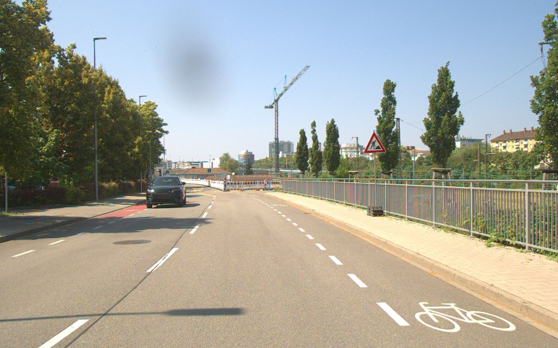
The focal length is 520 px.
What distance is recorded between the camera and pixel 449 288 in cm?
735

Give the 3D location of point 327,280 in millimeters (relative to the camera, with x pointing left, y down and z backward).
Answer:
(-729, 1537, -7930)

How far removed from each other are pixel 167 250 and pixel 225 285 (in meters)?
4.03

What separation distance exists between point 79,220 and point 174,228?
20.5 feet

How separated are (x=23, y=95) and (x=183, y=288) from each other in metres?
15.1

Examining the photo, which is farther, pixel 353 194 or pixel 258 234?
pixel 353 194

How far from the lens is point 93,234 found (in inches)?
600

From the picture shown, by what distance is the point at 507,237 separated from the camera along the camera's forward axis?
10.4 meters

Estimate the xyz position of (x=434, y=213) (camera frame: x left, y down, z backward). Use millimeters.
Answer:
(-4440, 1089, -14952)

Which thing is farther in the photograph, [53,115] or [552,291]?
[53,115]

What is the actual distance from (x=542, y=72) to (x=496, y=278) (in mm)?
6037

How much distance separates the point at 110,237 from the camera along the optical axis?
14112mm

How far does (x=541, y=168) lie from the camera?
11.6 meters

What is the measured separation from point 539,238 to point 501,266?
212 cm

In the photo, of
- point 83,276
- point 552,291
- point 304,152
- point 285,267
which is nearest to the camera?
point 552,291

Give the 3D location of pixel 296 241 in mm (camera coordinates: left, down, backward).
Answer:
(-418, 1559, -12609)

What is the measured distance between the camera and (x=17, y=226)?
1678 cm

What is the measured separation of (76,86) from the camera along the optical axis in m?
33.5

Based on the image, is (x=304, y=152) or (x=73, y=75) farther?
(x=304, y=152)

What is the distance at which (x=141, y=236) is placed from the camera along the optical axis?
46.0ft

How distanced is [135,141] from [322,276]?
50.4 m

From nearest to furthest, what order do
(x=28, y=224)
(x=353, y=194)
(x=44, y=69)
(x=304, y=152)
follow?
(x=28, y=224)
(x=353, y=194)
(x=44, y=69)
(x=304, y=152)

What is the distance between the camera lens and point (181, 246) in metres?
11.8
